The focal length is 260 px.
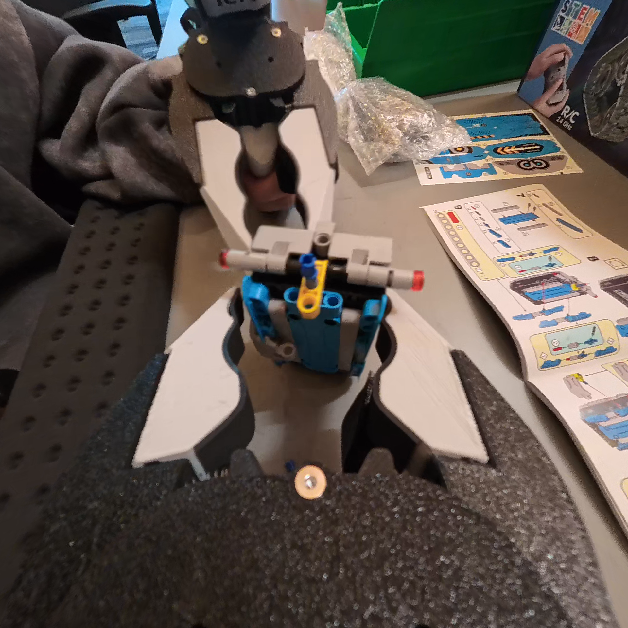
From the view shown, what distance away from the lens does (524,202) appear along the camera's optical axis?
26.1 centimetres

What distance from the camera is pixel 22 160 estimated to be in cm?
23.3

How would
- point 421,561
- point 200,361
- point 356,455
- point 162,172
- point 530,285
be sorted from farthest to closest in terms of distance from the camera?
1. point 162,172
2. point 530,285
3. point 356,455
4. point 200,361
5. point 421,561

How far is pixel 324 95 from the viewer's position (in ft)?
0.522

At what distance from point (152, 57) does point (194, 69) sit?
7.200ft

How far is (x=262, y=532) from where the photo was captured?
0.045 m

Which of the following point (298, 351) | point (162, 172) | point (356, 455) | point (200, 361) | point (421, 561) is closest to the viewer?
point (421, 561)

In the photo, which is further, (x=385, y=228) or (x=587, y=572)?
(x=385, y=228)

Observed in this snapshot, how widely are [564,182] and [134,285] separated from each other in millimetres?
428

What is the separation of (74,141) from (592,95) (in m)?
0.515

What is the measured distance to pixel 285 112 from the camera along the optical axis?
161mm

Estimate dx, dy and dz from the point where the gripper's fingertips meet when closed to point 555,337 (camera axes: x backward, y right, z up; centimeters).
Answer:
(-2.9, 16.7, -3.1)

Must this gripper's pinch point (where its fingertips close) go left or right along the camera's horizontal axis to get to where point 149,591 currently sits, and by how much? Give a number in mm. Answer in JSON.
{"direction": "left", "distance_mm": 24}

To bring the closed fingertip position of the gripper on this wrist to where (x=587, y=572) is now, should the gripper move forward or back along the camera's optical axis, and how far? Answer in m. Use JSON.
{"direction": "back", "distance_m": 0.108}

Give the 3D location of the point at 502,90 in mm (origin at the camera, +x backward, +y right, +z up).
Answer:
(-367, 263, 312)

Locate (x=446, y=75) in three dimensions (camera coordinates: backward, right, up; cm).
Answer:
(-35.4, 17.8, 32.0)

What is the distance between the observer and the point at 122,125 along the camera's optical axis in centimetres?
23.5

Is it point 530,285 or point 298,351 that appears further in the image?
point 530,285

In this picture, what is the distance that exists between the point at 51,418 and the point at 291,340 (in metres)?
0.172

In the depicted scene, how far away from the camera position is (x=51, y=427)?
0.168 metres

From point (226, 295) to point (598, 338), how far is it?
24.5cm

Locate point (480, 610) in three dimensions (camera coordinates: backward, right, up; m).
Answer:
(-0.038, 0.024, -0.042)

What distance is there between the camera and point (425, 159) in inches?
11.17

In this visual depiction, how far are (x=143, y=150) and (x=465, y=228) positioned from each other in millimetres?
311

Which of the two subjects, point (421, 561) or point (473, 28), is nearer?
point (421, 561)

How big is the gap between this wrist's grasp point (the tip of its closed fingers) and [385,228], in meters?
0.147

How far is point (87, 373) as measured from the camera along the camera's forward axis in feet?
0.607
